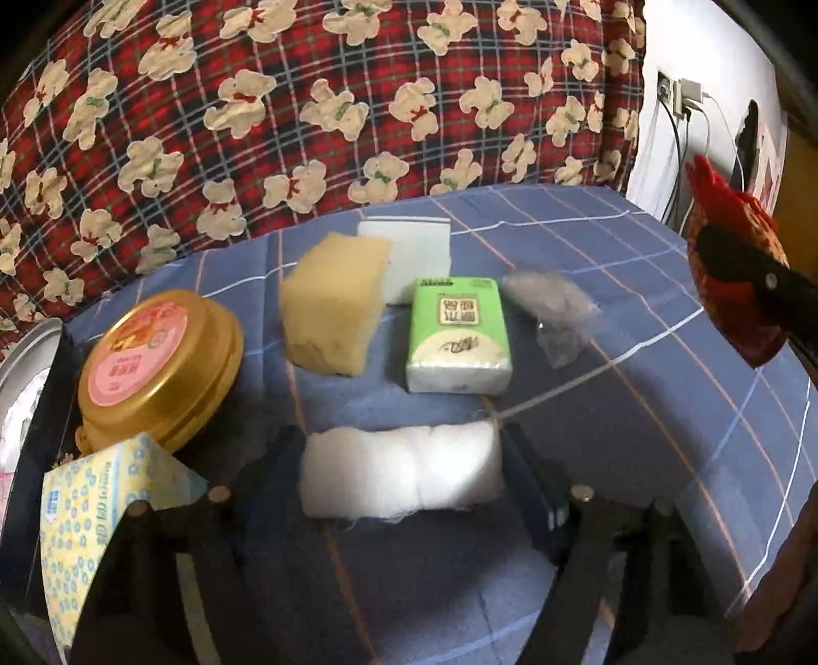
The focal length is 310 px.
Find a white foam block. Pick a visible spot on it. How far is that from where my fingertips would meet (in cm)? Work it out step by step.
Where the fingertips would meet: at (399, 431), depth ≈ 13.1 cm
White foam block: at (409, 251), depth ≈ 17.9 cm
Forward = object depth − fingertip depth = 17.9 − 13.1 = 4.8 cm
Right of the fingertips ≈ 0.6 cm
Down from the fingertips ≈ -9.3 cm
Straight-line distance = √(forward² + right² + down²) = √(4.8² + 0.6² + (-9.3)²) = 10.5 cm
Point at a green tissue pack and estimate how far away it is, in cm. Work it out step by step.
Location: (458, 333)
Edges: (410, 333), (508, 337)
Apparent span = √((508 − 410)² + (337 − 333)²) = 98 px
True span ≈ 4.9 cm
Depth = focal length × true span ÷ apparent span = 310 × 4.9 ÷ 98 = 15.5 cm
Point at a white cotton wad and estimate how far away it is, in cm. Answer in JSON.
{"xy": [404, 476], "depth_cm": 10.2}
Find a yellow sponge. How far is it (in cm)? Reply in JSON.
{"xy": [333, 302], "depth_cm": 13.4}
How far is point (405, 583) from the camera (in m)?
0.097
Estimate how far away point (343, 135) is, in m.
0.275
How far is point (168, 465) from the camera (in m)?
0.095
